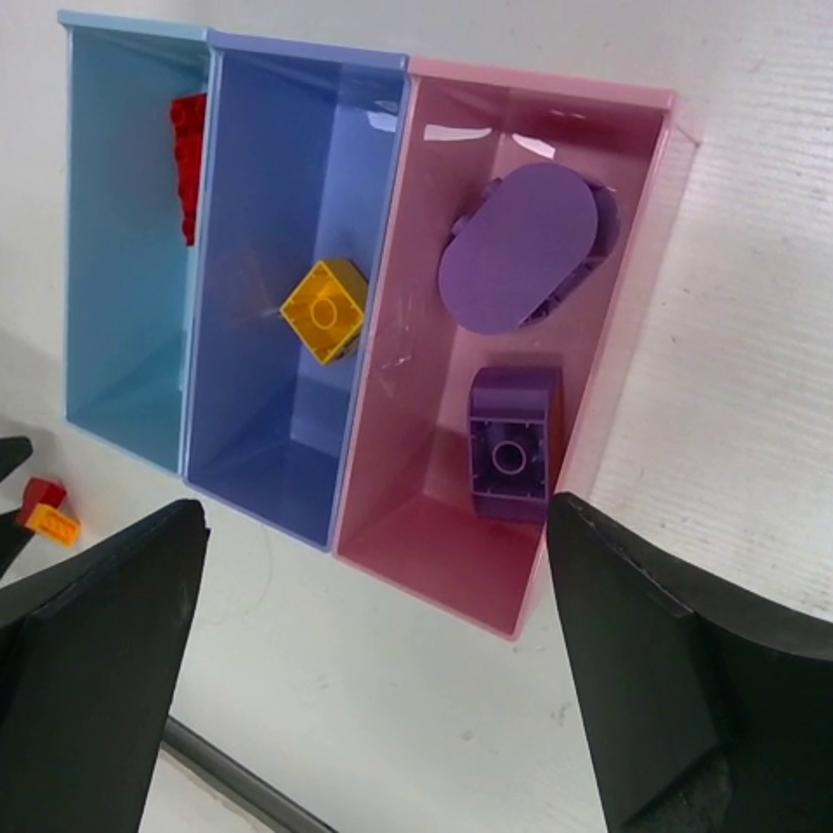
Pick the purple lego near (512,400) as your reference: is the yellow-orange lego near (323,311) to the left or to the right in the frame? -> left
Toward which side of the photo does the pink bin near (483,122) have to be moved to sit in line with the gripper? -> left
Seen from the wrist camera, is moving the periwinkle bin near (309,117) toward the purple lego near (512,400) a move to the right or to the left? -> right
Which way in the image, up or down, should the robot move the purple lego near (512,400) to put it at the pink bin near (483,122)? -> up
